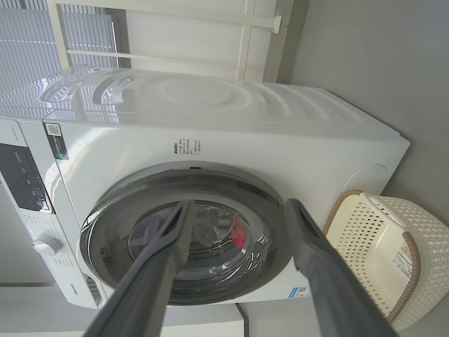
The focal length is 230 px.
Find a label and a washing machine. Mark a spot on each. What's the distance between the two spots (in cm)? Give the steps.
Label: pixel (53, 128), depth ≈ 35.9 cm
Washing machine: pixel (113, 142), depth ≈ 38.5 cm
Gap across the image ≈ 8.7 cm
Depth gap = 38.5 - 35.9 = 2.6 cm
Total distance = √(gap across the image² + depth gap²) = √(8.7² + 2.6²) = 9.1 cm
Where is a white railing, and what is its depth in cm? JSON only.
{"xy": [244, 18], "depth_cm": 110.7}
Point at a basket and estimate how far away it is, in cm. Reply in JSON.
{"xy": [387, 256], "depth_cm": 54.4}
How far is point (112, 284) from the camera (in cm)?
54.1
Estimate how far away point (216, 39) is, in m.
1.216
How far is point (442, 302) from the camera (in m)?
0.417
